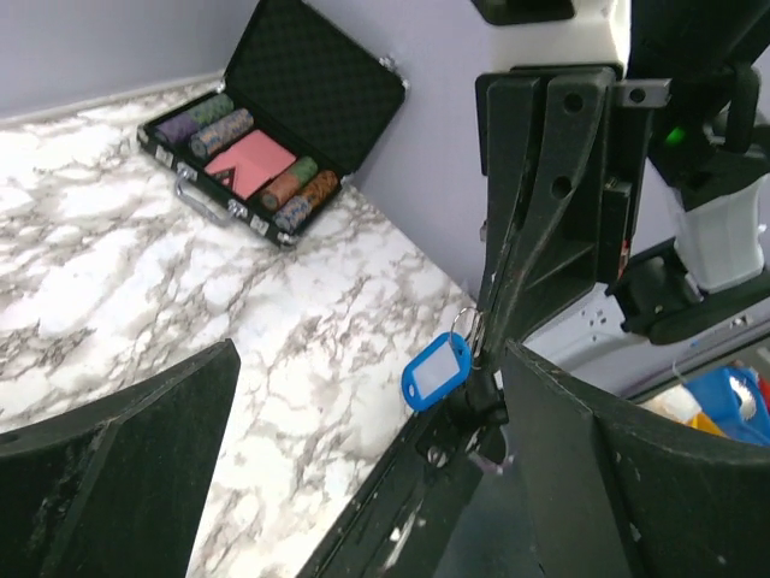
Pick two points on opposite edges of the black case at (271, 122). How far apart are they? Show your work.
True size ≈ 39.8 cm
Edge pixels: (196, 209), (347, 37)
Size in pixels = sqrt((347 - 196)^2 + (209 - 37)^2) = 229 px
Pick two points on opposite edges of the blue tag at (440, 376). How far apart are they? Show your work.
True size ≈ 2.1 cm
Edge pixels: (420, 354), (452, 390)
Size in pixels = sqrt((452 - 420)^2 + (390 - 354)^2) = 48 px
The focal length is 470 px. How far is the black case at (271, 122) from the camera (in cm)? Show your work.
Depth = focal length * true size / size in pixels = 470 * 39.8 / 229 = 81.7 cm
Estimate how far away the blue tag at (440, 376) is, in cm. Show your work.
Depth = focal length * true size / size in pixels = 470 * 2.1 / 48 = 20.6 cm
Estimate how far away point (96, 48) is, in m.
0.710
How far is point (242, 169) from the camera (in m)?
0.802
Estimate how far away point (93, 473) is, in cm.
7.8
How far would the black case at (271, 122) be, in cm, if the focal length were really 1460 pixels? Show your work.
Depth = focal length * true size / size in pixels = 1460 * 39.8 / 229 = 253.7 cm
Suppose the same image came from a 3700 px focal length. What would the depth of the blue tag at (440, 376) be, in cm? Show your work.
Depth = focal length * true size / size in pixels = 3700 * 2.1 / 48 = 161.9 cm
